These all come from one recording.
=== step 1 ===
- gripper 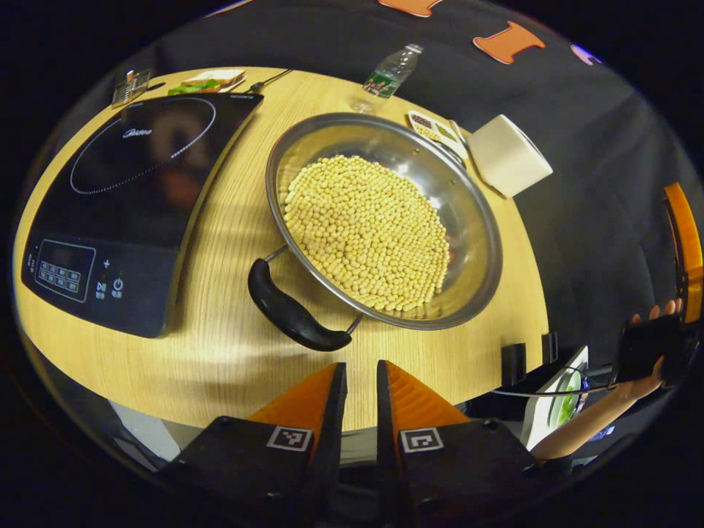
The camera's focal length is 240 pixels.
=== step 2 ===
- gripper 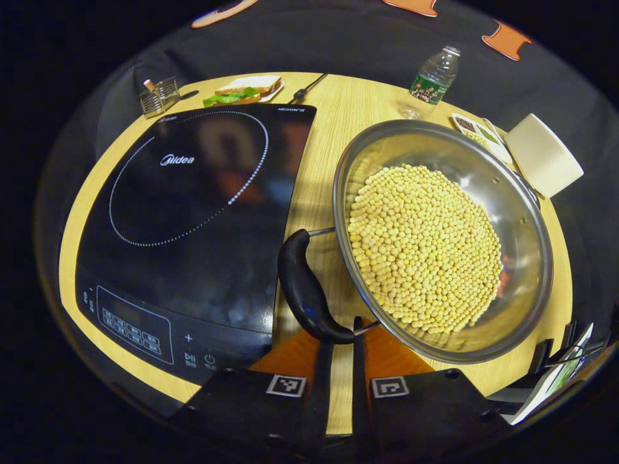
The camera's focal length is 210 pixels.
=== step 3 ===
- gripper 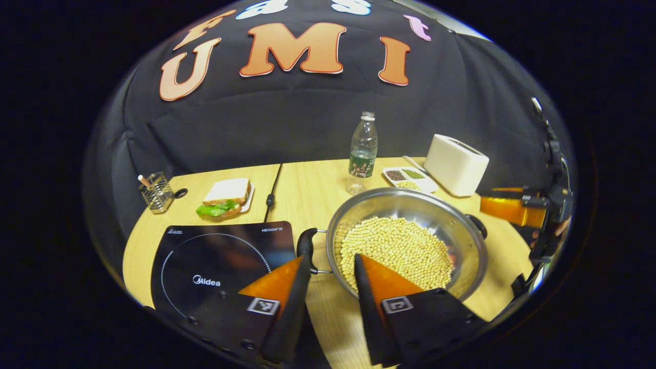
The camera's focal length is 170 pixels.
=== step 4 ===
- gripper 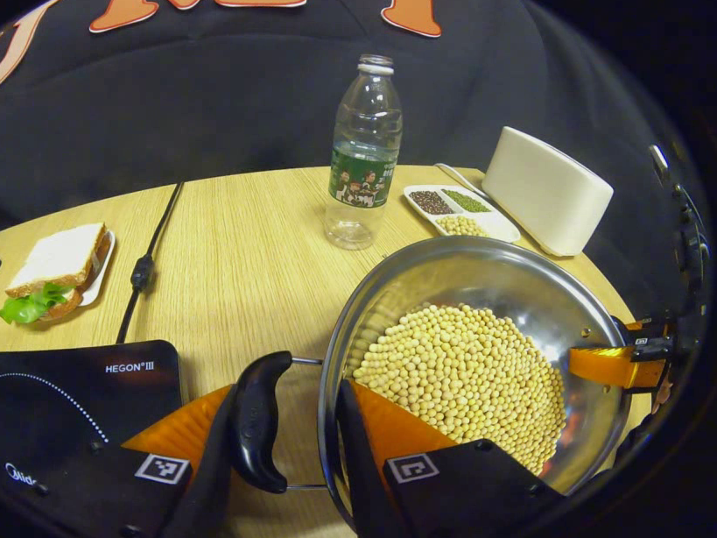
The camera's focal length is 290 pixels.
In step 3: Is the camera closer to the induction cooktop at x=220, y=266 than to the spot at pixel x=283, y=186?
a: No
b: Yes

b

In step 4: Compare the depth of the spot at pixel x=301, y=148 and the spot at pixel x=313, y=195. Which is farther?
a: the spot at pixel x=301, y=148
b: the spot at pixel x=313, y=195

a

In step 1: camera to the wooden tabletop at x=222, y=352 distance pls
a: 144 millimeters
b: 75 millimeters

a

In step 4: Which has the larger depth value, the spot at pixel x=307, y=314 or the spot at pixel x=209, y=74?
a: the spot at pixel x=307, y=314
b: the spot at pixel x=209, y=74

b

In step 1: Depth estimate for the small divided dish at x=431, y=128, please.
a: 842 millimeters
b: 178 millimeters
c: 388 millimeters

c

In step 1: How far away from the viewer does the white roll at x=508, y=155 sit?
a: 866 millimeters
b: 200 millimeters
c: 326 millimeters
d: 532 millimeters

c

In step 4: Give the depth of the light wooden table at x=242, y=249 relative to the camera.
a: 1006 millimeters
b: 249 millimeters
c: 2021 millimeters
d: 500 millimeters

b

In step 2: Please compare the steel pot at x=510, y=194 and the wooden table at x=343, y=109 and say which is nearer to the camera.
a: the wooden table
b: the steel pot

b

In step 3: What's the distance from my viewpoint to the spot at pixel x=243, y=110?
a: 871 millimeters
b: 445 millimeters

b

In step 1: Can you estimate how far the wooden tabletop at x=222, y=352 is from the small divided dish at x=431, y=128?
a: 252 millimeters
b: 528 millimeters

b

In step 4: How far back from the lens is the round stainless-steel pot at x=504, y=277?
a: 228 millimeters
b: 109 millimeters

a

